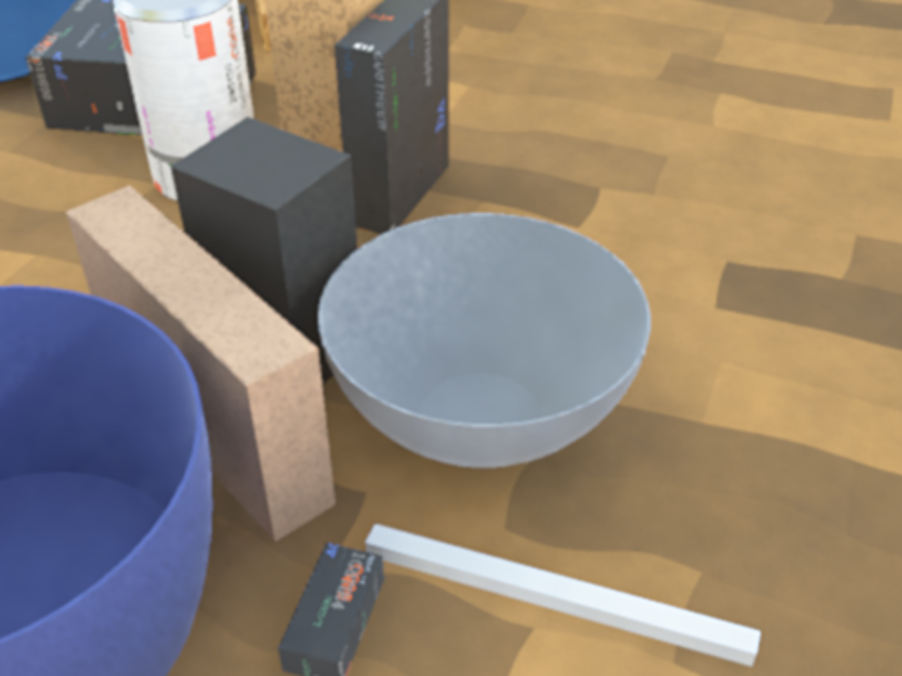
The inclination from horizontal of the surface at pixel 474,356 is 40 degrees.
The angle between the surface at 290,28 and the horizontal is 90 degrees.
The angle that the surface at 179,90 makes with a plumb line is 0 degrees.
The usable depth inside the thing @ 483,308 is 66 millimeters.
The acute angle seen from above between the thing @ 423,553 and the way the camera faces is 71 degrees.
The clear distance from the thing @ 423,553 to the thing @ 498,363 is 33 millimeters.
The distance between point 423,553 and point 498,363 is 124 millimeters.
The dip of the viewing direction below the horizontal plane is 41 degrees.
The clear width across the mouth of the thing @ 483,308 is 141 millimeters.
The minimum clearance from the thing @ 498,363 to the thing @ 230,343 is 13 millimeters.
